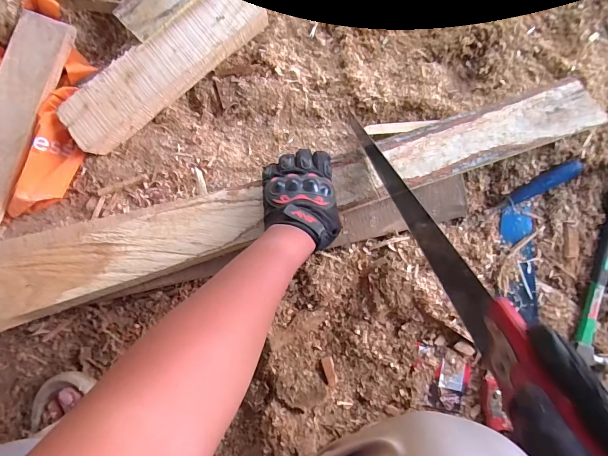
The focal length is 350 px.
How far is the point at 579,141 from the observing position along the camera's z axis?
1.699 ft

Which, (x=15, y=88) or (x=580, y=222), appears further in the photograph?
(x=15, y=88)

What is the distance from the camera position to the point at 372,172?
495mm

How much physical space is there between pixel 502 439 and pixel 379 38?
60.4 cm

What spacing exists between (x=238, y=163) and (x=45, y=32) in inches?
15.07

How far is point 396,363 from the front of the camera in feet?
1.758

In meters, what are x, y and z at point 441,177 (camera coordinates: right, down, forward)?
(0.192, -0.071, 0.489)

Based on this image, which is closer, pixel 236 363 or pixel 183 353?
pixel 183 353

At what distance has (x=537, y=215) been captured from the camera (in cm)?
53.8

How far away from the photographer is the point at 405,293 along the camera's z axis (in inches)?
20.34

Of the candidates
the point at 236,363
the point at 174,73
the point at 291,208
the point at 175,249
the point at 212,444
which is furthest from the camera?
the point at 174,73

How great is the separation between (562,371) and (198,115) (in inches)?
23.80

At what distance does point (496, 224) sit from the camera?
536 mm

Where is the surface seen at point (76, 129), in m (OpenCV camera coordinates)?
(-0.365, -0.157, 0.568)

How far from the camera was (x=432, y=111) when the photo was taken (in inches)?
22.34

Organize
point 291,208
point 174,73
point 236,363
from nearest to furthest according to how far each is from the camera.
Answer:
point 236,363, point 291,208, point 174,73

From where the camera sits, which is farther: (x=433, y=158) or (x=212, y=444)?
(x=433, y=158)

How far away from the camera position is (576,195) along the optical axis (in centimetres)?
52.8

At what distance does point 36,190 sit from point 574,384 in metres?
0.738

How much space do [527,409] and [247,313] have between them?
0.747 feet

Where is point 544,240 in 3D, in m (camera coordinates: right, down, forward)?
(0.368, 0.019, 0.532)

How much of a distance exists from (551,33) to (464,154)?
0.289m

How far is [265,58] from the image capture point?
0.600m
